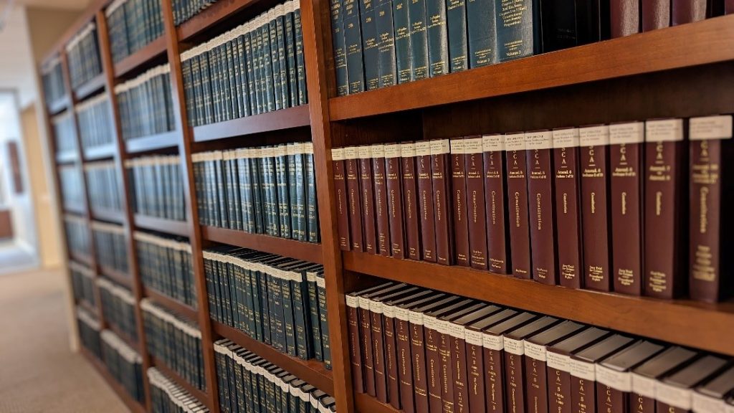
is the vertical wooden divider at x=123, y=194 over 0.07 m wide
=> No.
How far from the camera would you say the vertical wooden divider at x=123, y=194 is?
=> 2.94 m.
